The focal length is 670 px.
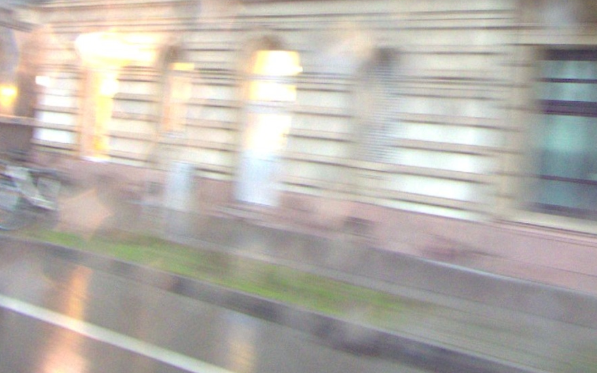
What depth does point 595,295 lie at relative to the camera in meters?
8.88

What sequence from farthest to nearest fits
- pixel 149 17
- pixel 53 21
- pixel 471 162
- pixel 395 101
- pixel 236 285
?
pixel 53 21
pixel 149 17
pixel 395 101
pixel 471 162
pixel 236 285

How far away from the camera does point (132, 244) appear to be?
415 inches

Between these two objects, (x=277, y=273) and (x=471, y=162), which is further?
(x=471, y=162)

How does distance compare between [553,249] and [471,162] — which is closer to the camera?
[553,249]

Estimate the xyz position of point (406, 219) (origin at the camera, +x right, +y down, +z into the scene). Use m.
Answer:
(1.86, 0.56, 11.44)

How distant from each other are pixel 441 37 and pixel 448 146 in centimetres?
184

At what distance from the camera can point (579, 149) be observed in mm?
9887

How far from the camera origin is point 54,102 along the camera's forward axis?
762 inches

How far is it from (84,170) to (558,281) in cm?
1257

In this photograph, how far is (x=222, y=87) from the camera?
14.9 m

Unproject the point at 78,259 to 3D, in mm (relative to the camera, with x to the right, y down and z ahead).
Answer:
(-2878, 948, 9776)

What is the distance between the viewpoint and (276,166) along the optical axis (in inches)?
568

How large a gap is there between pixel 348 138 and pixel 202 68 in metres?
4.37

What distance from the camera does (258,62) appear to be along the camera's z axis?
1484 centimetres

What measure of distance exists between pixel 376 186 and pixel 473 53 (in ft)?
9.79

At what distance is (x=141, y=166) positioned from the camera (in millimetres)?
16654

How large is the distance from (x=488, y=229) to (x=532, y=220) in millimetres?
721

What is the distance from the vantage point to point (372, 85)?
41.3 ft

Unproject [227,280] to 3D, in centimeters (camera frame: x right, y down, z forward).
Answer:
(-83, 110, 845)

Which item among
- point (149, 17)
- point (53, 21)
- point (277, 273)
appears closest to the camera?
point (277, 273)

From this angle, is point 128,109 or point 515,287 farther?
point 128,109

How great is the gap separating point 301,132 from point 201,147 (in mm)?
2909
